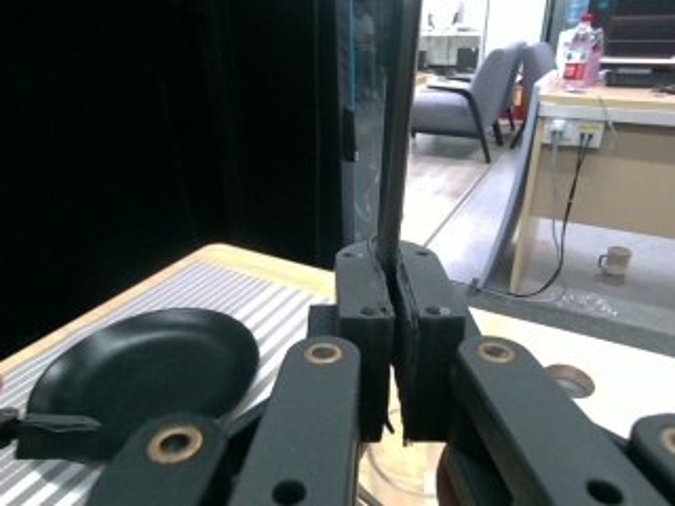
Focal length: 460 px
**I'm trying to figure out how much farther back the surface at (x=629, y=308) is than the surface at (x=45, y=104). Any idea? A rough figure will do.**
It's 53cm deeper.

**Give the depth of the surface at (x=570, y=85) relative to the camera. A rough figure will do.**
Looks like 151cm.

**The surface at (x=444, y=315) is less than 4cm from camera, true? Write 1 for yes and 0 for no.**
0

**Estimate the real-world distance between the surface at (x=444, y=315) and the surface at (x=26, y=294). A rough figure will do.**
Looks like 138cm.

